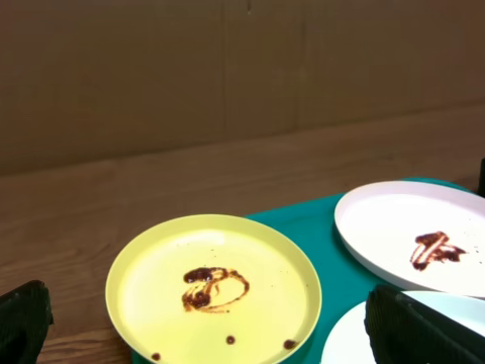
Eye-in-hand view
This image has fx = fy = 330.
The forward distance from the fingertips along the gripper's pointing direction to the blue tray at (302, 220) is 26.0 cm.
To be in line with the white plate at (390, 211), the fingertips should slide 21.5 cm to the right.
The depth at the white plate at (390, 211) is 38.6 cm.
